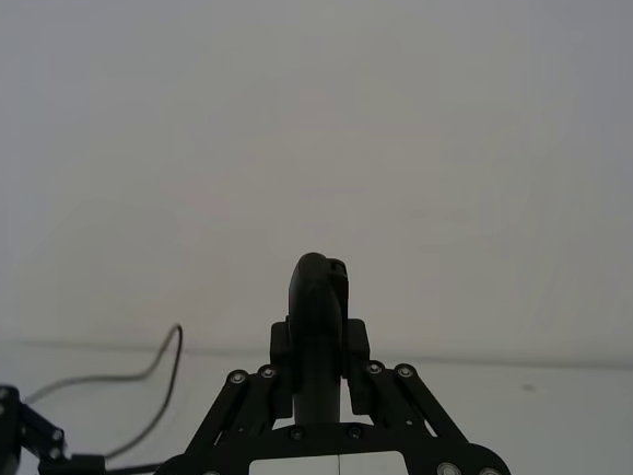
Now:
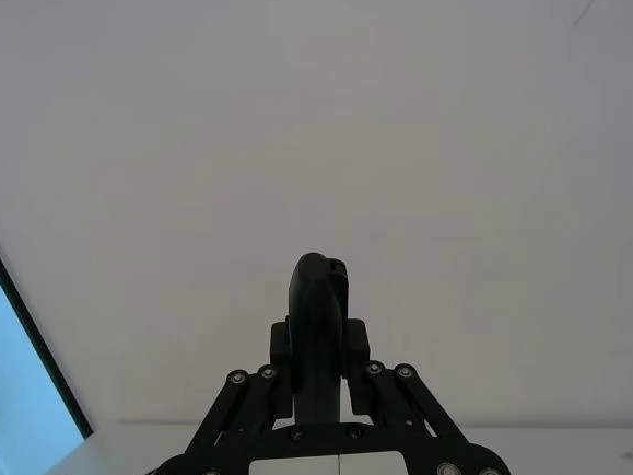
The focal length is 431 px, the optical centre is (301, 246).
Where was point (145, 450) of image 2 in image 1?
[48, 368]
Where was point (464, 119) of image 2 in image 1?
[438, 51]
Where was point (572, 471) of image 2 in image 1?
[478, 397]
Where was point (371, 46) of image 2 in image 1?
out of view
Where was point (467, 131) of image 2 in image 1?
[439, 64]
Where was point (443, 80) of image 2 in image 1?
[426, 5]
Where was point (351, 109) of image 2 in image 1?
[327, 21]
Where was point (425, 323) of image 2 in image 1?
[364, 257]
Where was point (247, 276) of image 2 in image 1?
[186, 191]
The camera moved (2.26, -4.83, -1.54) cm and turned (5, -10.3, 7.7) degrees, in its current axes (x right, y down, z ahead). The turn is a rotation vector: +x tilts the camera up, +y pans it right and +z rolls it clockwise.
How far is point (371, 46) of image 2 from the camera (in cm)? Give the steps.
Same point in image 1: out of view, so can't triangulate
Estimated depth ≈ 40.0 cm
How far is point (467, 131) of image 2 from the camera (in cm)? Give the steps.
Same point in image 1: (439, 64)
Lens distortion: small
With the camera's turn undone = (439, 64) rotated by (-5, 10.3, -7.7) degrees = (499, 73)
Disparity in y = 73 − 131 = -58 px
Pixels from centre = 73 − 246 = -173 px
Depth = (focal length × move down − pixels from centre × move ahead) ÷ disparity = (431 × (-4.83) − (-173) × (-1.54)) ÷ (-58) = (-2081.73 − 266.42) ÷ (-58) = -2348.15 ÷ (-58) = 40.5 cm
